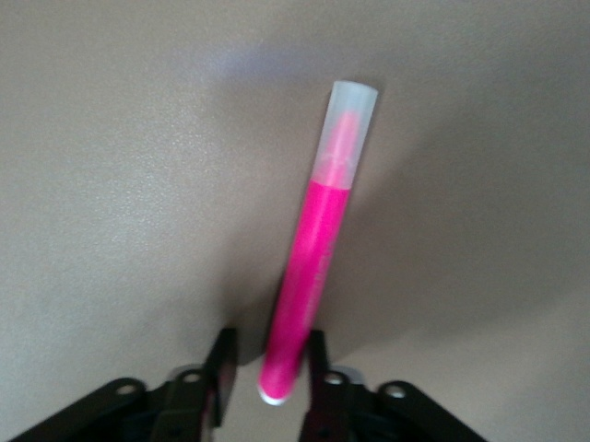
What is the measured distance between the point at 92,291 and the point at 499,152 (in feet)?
0.580

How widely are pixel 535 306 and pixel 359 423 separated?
100 mm

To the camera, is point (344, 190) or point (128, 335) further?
point (128, 335)

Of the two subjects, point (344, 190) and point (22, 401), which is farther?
point (22, 401)

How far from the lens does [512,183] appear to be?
13.9cm

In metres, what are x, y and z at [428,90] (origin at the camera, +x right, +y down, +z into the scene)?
(0.048, -0.049, 0.131)

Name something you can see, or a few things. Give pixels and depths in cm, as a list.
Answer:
- magenta pink pen [312,267]: 13.7 cm

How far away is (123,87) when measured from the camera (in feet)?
0.433

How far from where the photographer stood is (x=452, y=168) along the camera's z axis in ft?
0.453

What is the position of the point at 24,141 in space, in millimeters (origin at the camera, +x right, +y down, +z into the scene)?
(-106, -32, 138)

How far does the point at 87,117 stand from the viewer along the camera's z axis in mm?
135

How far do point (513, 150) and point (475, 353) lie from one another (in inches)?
3.52

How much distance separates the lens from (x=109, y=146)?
0.138 metres

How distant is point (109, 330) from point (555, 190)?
0.197 meters

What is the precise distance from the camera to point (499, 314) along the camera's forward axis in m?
0.154

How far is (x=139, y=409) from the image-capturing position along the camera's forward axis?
10.8 cm

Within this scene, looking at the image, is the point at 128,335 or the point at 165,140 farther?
the point at 128,335

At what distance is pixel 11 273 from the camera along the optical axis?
15.2 cm
